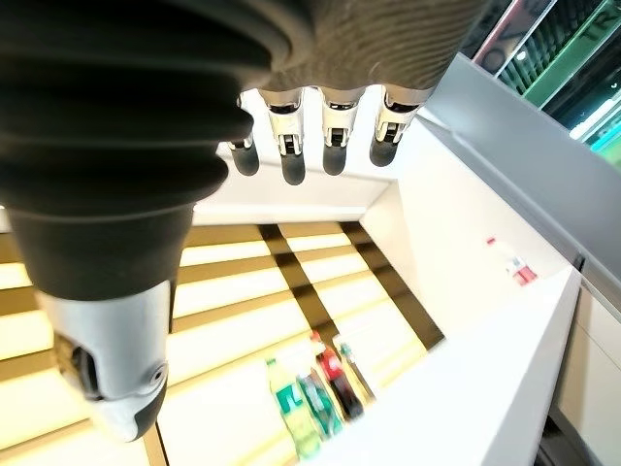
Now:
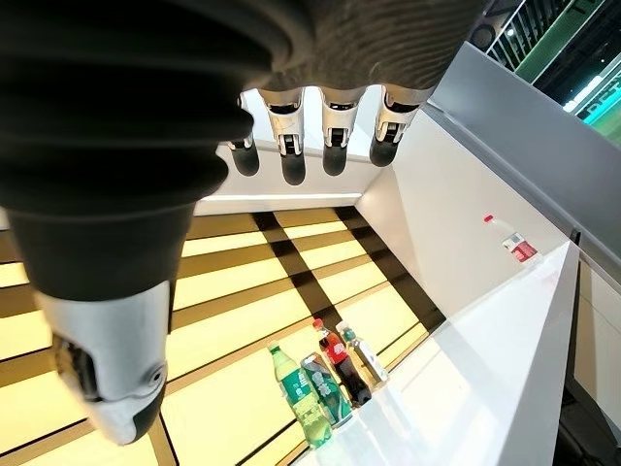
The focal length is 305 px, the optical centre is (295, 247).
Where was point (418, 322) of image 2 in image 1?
[417, 339]
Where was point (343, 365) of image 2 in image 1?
[337, 381]
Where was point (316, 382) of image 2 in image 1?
[310, 397]
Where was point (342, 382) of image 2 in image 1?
[335, 398]
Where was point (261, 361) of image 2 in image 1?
[257, 372]
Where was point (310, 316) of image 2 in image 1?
[308, 330]
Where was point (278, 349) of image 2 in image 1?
[275, 360]
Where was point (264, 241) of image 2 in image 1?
[267, 252]
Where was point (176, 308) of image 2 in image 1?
[175, 315]
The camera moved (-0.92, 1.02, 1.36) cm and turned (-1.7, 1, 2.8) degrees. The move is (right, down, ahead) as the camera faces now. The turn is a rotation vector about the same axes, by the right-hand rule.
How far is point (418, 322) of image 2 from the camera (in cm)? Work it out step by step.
In image 1: (417, 339)
Lens distortion: small
Corrected for the turn = (417, 339) rotated by (1.7, -1, -2.8) degrees = (414, 323)
Shift in x = 414 - 418 = -4 px, too small to triangulate
Depth: about 112.0 cm
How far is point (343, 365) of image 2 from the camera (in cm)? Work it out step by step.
In image 1: (337, 381)
Lens distortion: small
Corrected for the turn = (337, 381) rotated by (1.7, -1, -2.8) degrees = (337, 368)
Shift in x = 337 - 343 = -6 px, too small to triangulate
Depth: about 71.2 cm
